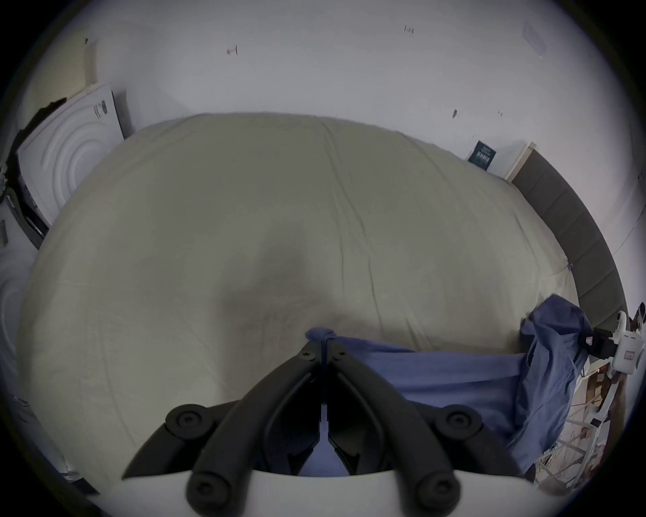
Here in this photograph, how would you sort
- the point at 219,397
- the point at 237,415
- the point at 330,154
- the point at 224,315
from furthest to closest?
the point at 330,154
the point at 224,315
the point at 219,397
the point at 237,415

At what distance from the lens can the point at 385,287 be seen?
0.229 m

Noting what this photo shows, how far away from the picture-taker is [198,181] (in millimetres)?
285

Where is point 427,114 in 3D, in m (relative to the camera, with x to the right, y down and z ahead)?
(0.466, -0.644, 0.607)

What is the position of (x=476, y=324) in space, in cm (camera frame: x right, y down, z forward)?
(23.2, 9.8, 21.7)

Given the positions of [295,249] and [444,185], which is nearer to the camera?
[295,249]

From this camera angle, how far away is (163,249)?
0.204 m

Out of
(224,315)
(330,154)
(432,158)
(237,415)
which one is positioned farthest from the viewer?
(432,158)

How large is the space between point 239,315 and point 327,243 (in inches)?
5.51

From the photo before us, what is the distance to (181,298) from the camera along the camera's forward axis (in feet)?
0.585

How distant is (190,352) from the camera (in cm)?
15.2

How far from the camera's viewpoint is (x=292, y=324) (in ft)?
0.621

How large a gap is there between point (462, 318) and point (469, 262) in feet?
0.391

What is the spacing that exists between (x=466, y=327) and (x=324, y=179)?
1.104ft

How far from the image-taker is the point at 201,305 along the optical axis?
180 mm

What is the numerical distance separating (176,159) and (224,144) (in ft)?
0.411

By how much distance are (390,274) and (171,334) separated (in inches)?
10.85

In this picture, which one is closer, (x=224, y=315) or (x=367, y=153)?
(x=224, y=315)

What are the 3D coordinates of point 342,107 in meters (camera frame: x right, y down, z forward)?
(0.077, -0.624, 0.622)

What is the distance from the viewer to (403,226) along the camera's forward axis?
295 millimetres

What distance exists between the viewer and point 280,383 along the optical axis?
6.6cm

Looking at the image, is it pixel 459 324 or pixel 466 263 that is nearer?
pixel 459 324

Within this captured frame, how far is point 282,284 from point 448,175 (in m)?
0.583
